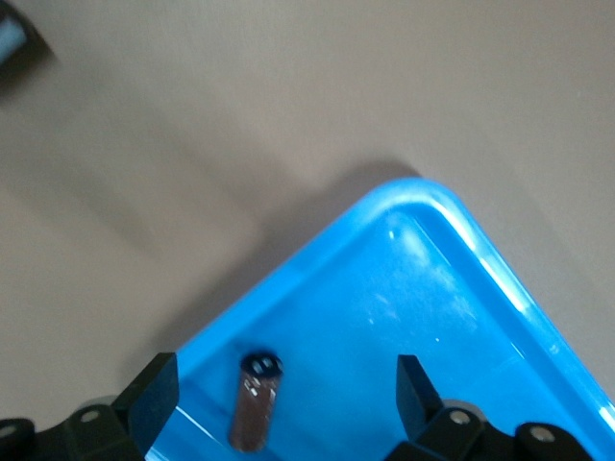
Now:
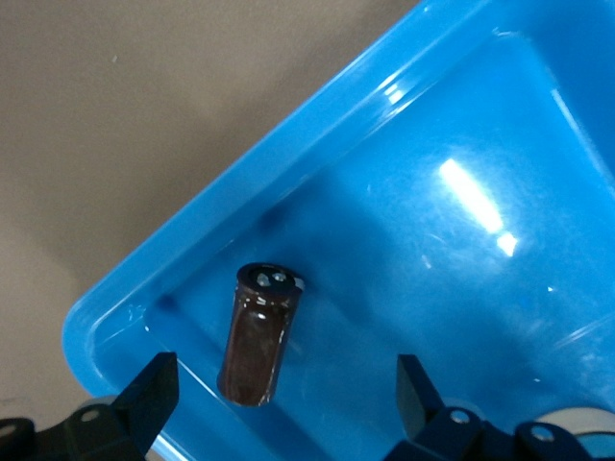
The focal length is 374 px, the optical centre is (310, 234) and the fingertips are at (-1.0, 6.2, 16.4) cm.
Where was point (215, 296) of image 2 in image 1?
[222, 378]
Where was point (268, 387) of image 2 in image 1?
[264, 438]
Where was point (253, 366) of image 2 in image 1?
[253, 425]
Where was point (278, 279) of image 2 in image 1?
[266, 365]
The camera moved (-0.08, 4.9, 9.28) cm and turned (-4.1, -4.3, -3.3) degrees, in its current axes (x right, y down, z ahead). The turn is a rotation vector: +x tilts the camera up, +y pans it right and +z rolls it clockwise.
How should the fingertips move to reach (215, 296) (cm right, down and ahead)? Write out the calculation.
In image 1: (222, 378)
Lens distortion: small
Corrected for the turn = (222, 378) rotated by (4.1, 4.3, 3.3) degrees = (246, 342)
Disparity in y = 342 - 296 = 46 px
Pixels from centre = 342 - 234 = 108 px
Depth = (focal length × move down - pixels from centre × move ahead) / disparity = (374 × 4.9 - 108 × 9.28) / 46 = (1832.6 - 1002.24) / 46 = 830.36 / 46 = 18.1 cm
Right of the camera = (x - centre x) × depth / focal length = (215 - 310) × 18.1 / 374 = -4.6 cm
Down from the camera = (y - centre y) × depth / focal length = (296 - 234) × 18.1 / 374 = 3.0 cm
From the fingertips = (right, down, depth) - fingertips = (-4.6, 3.0, 18.1) - (-1.0, 6.2, 16.4) = (-3.6, -3.2, 1.7) cm
Between the fingers? no
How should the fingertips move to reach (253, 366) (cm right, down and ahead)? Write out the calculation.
In image 1: (253, 425)
Lens distortion: small, but the shift is too small to rely on once the turn is undone
Depth by eye ≈ 16.2 cm
Right of the camera = (x - centre x) × depth / focal length = (253 - 310) × 16.2 / 374 = -2.5 cm
Down from the camera = (y - centre y) × depth / focal length = (366 - 234) × 16.2 / 374 = 5.7 cm
From the fingertips = (right, down, depth) - fingertips = (-2.5, 5.7, 16.2) - (-1.0, 6.2, 16.4) = (-1.5, -0.5, -0.2) cm
Between the fingers? yes
